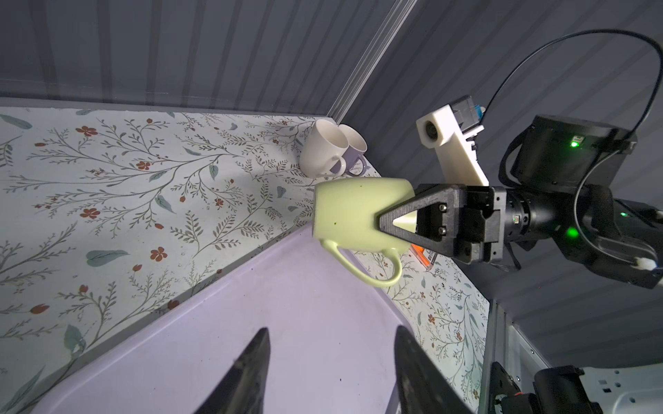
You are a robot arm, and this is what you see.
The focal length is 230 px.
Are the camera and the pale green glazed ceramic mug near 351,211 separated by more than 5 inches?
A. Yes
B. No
A. Yes
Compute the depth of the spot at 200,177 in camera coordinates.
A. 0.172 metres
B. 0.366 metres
B. 0.366 metres
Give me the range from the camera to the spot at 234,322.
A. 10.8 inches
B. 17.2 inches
A. 10.8 inches
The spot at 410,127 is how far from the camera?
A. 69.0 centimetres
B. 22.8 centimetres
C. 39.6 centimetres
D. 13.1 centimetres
A. 69.0 centimetres
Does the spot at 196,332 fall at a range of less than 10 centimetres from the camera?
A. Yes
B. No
B. No
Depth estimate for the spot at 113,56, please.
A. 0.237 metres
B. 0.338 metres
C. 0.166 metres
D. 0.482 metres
B. 0.338 metres
